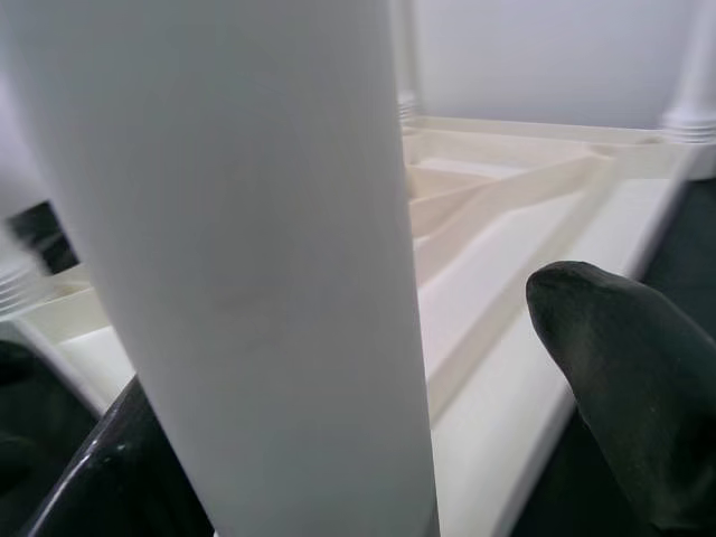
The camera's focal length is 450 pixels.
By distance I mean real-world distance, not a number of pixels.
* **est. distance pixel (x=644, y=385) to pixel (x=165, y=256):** 0.07 m
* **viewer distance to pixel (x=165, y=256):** 0.06 m
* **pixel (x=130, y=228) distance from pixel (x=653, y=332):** 0.08 m
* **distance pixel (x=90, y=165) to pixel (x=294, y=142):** 0.03 m
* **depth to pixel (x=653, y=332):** 0.07 m
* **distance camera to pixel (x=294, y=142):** 0.06 m
